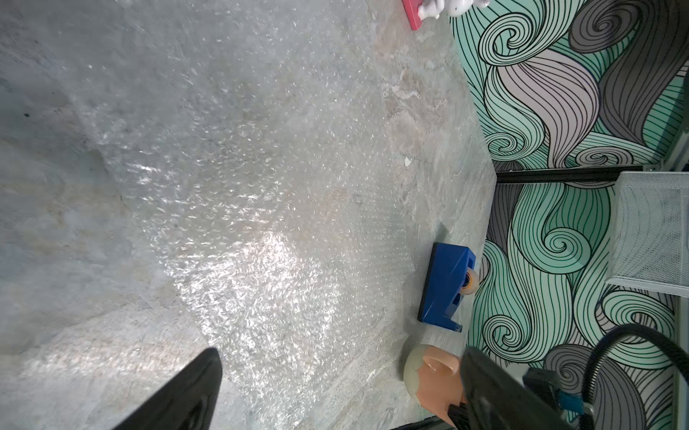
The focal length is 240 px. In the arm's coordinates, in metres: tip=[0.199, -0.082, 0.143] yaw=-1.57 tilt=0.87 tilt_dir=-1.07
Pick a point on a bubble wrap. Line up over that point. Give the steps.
Bubble wrap: at (261, 260)
Where the gripper would land: (215, 275)
Gap right in the picture ≈ 0.038 m
Gap up in the picture ≈ 0.003 m
Picture right, in the arm's axes = (cos(yaw), sin(yaw)) = (cos(-1.57), sin(-1.57)) = (0.001, -1.000)
Picture up, in the arm's axes = (-sin(yaw), cos(yaw)) = (1.000, 0.001)
Move = gap right · picture right + gap up · picture up = 0.038 · (0.001, -1.000) + 0.003 · (1.000, 0.001) = (0.003, -0.038) m
New position = tip + move = (0.199, -0.082) + (0.003, -0.038) = (0.202, -0.120) m
Length of the move = √(0.003² + (-0.038)²) = 0.038 m
Already lined up (within 0.02 m)? 0.038 ≥ 0.02, so no
